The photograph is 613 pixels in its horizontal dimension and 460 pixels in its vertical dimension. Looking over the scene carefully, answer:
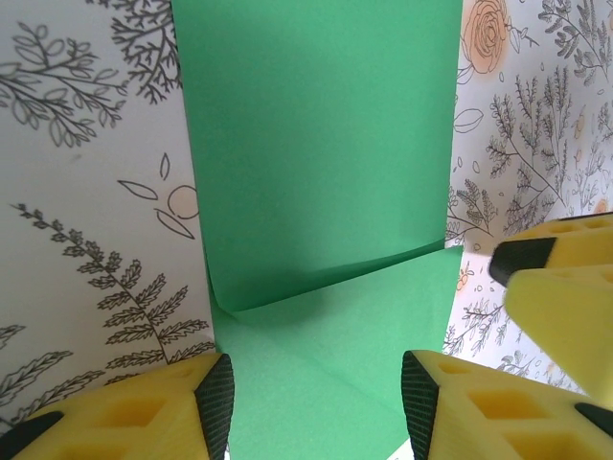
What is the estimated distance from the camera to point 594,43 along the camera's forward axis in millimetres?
200

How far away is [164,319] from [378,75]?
0.085 meters

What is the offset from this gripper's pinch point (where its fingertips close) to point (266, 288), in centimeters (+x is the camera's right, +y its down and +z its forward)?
(-1.3, -1.9, 0.3)

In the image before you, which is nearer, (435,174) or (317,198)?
(317,198)

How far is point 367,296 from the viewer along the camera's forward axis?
12.2 centimetres

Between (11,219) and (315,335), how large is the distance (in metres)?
0.079

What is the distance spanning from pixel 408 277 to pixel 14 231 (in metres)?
0.113

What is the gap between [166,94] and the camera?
0.236 ft

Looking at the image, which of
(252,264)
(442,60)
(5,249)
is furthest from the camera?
(442,60)

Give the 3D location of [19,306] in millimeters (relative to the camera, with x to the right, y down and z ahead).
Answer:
(-51, 13, 64)

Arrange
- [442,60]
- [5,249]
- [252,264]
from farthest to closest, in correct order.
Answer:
[442,60], [252,264], [5,249]

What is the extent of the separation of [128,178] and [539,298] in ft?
0.383

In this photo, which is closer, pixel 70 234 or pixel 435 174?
pixel 70 234

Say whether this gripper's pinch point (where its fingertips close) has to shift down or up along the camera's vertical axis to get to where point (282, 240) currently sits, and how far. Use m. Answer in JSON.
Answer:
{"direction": "up", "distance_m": 0.032}

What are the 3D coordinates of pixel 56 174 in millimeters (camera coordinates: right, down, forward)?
(-44, -10, 64)

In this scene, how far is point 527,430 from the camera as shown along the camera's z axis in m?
0.057

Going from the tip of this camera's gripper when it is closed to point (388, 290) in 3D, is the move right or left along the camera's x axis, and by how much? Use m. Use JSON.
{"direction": "right", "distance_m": 0.025}

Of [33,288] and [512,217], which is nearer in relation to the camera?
[33,288]

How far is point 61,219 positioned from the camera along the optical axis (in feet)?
0.215

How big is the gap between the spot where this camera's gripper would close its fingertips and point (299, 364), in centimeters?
1.8

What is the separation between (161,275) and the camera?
7.9cm

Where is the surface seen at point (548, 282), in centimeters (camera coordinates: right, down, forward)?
(7.1, 1.5, 11.0)

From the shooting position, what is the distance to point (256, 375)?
0.101m

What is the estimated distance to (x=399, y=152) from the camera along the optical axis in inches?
4.66

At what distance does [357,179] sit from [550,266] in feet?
0.300

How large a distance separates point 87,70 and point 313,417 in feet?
0.365

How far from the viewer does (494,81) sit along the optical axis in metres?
0.145
